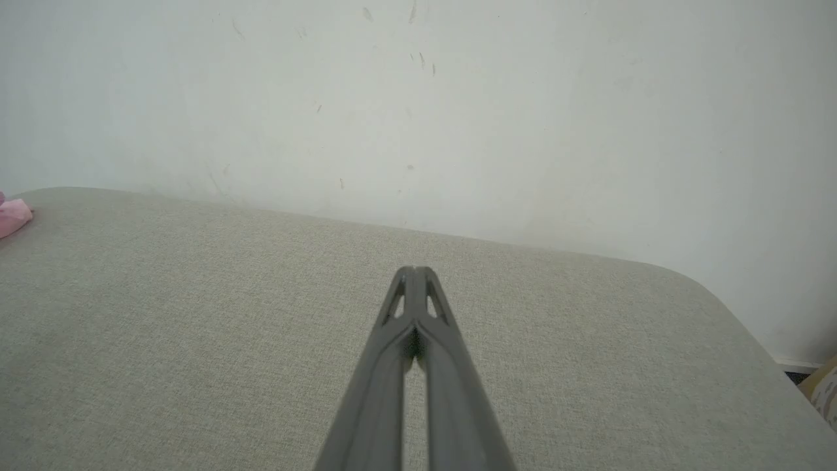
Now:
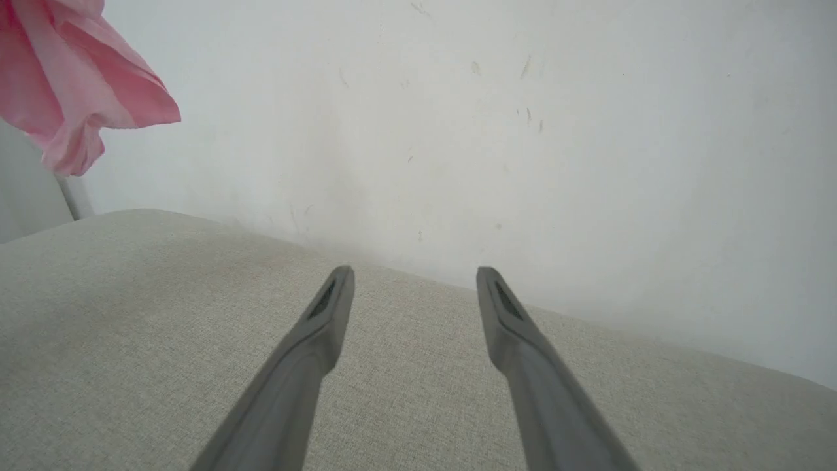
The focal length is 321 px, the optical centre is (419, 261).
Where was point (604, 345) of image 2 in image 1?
[492, 255]
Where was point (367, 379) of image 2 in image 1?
[291, 302]
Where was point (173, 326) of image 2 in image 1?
[108, 286]
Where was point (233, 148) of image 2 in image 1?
[132, 112]
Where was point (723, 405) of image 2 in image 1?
[574, 287]
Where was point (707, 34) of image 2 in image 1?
out of view
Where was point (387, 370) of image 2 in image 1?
[308, 294]
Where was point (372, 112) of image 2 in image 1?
[272, 62]
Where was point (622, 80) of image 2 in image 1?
[496, 20]
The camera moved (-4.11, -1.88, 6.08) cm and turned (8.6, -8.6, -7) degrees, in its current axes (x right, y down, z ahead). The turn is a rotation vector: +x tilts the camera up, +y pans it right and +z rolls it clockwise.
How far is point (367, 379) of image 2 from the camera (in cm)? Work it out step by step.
In image 1: (291, 302)
Lens distortion: small
With the camera's turn undone = (291, 302) rotated by (-8.6, 8.6, 7) degrees = (335, 336)
Disparity in y = 336 - 379 = -43 px
Pixels from centre = 336 - 261 = 75 px
Depth = (focal length · move down - pixels from centre · move ahead) / disparity = (321 · (-1.88) - 75 · 6.08) / (-43) = (-603.48 - 456) / (-43) = -1059.48 / (-43) = 24.6 cm
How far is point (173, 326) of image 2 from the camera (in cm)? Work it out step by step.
In image 1: (108, 286)
Lens distortion: too large to triangulate
Estimated depth ≈ 27.7 cm
